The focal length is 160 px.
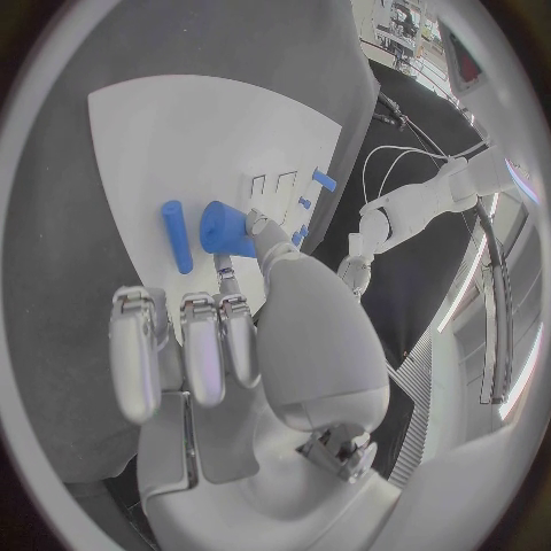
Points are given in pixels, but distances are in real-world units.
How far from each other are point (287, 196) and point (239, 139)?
12.6 centimetres

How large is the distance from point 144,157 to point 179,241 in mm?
54

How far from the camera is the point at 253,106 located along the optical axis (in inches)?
4.03

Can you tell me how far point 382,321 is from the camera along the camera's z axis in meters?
0.899

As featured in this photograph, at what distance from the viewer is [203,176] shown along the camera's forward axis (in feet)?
0.346

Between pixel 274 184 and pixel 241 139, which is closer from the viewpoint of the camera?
pixel 241 139

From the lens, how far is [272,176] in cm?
17.2

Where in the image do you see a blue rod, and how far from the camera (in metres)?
(177, 233), 0.097 metres

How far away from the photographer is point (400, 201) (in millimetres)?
288

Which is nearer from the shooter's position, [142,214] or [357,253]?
[142,214]

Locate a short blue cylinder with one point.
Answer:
[225, 226]

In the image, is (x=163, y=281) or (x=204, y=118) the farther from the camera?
(x=163, y=281)

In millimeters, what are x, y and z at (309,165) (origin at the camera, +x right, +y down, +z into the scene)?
(67, -149, 234)

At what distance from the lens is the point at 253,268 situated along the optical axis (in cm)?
24.5

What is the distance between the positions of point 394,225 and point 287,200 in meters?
0.306

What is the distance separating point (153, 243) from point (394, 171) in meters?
0.929

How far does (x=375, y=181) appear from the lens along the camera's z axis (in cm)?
62.1

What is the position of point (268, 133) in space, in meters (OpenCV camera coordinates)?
(-0.002, -0.115, 0.132)

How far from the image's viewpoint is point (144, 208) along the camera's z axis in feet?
0.259
